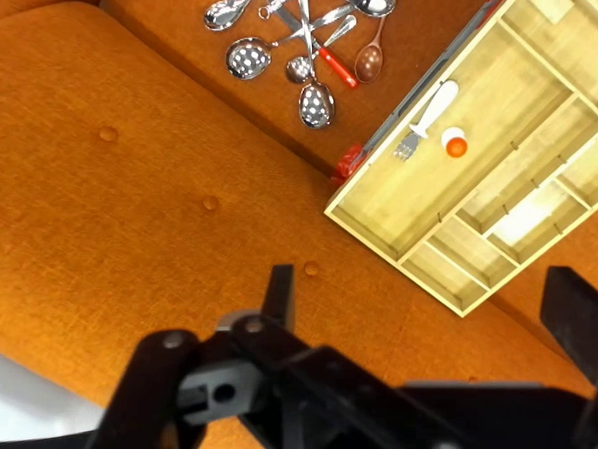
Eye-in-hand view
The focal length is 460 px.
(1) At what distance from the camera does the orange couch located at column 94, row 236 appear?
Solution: ~61.1 cm.
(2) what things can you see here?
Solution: spoons and ladles, a fork, a wooden tray, a small white and orange object, a couch
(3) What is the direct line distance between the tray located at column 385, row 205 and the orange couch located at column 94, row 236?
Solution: ~43.1 cm.
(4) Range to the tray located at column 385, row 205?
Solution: ~74.9 cm.
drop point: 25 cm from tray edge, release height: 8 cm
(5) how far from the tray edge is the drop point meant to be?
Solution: 25 cm
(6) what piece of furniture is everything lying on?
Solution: couch
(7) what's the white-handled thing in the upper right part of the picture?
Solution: a fork
